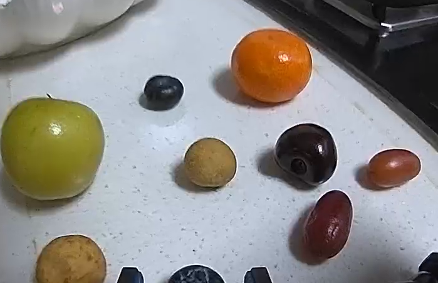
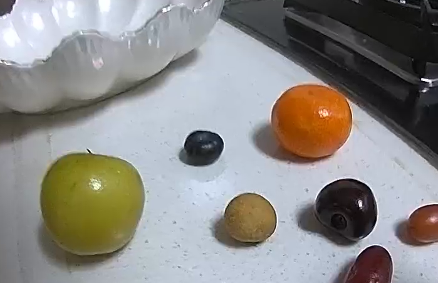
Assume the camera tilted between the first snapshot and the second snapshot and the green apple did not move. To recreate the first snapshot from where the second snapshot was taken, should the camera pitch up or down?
down

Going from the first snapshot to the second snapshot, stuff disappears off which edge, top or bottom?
bottom

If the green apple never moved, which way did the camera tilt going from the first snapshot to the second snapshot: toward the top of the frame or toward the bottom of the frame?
toward the top of the frame

